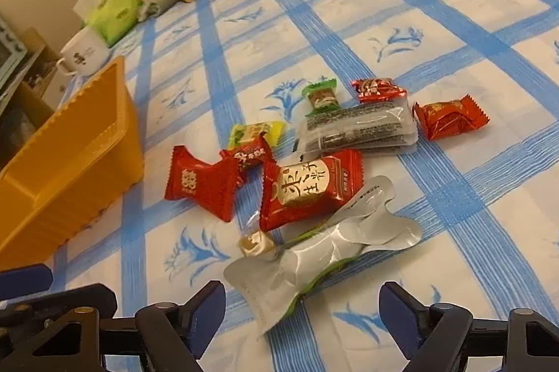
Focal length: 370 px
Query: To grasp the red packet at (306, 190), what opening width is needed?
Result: That'd be about 3.4 cm.
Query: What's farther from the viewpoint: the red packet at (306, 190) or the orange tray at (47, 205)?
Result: The orange tray is the more distant one.
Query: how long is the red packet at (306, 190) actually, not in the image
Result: I'd put the red packet at (306, 190) at 6.6 cm.
